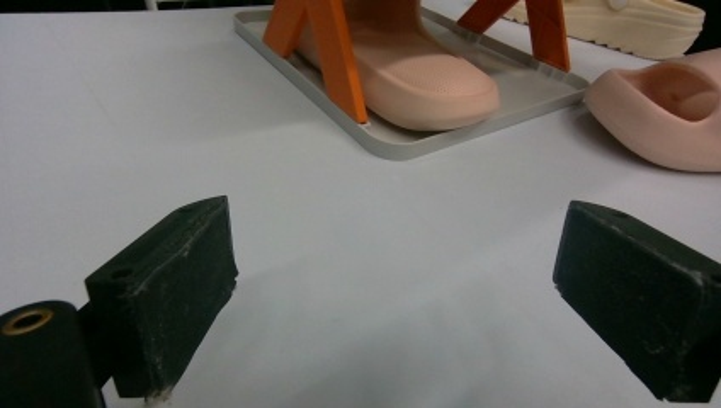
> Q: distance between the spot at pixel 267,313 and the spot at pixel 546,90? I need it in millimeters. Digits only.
306
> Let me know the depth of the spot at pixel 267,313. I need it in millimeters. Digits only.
139
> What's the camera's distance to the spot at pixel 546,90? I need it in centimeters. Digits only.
32.2
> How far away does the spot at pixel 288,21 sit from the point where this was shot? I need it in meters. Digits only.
0.258
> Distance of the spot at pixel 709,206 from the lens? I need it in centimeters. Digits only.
22.3
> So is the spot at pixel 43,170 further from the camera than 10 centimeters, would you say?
yes
